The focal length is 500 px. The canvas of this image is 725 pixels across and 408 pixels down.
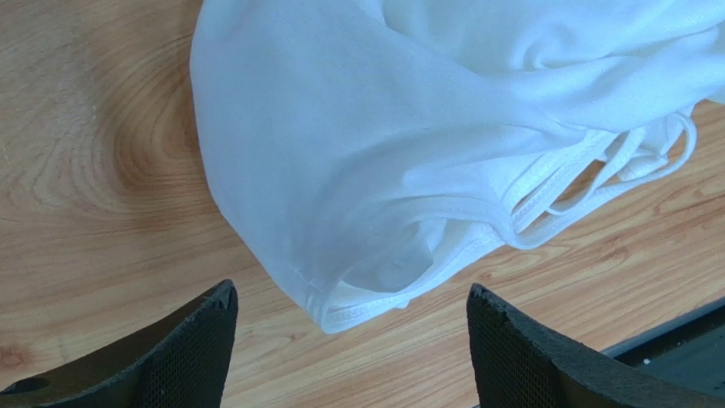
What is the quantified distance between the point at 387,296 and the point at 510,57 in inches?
3.26

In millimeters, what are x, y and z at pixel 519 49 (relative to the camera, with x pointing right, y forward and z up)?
(42, 137, 41)

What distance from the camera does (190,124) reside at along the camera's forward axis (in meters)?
0.16

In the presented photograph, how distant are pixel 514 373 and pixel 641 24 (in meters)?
0.10

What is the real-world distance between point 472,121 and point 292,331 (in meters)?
0.11

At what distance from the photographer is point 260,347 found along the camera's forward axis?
0.20 meters

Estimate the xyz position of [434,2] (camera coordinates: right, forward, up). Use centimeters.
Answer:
(1.9, 13.6, 5.4)

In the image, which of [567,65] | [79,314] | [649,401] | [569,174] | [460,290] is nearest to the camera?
[649,401]

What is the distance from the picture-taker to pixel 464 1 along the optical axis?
5.31 inches

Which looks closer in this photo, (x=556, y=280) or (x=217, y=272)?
(x=217, y=272)

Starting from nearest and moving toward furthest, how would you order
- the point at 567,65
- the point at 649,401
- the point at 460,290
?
the point at 649,401
the point at 567,65
the point at 460,290

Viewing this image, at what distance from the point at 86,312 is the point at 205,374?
0.265ft

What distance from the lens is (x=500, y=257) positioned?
8.62 inches

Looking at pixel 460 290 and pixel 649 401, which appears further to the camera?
pixel 460 290

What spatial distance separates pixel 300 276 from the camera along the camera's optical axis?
0.544 ft

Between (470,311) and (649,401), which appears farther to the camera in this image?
(470,311)

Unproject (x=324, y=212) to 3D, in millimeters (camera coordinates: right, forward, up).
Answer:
(-12, 157, -3)

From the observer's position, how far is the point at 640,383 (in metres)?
0.08

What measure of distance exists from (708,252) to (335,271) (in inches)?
8.52

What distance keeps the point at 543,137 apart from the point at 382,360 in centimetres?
12.1

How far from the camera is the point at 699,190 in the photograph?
0.24 metres

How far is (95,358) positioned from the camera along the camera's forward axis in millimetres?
87

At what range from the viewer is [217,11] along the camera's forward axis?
0.450ft
